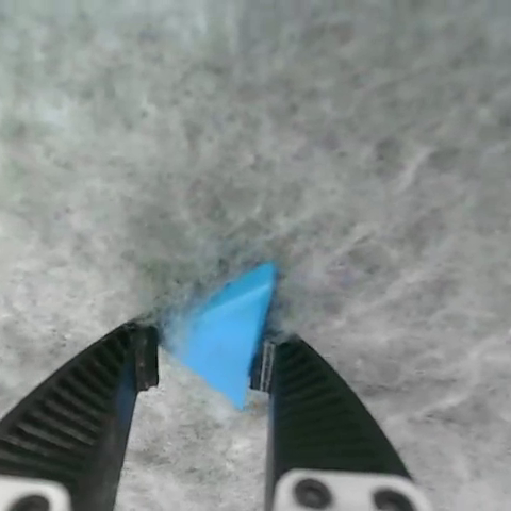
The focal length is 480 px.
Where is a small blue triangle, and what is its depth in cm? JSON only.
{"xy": [223, 331], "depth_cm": 11.2}
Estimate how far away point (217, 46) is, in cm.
7.8
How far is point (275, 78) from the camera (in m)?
0.081
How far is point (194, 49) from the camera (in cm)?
7.9
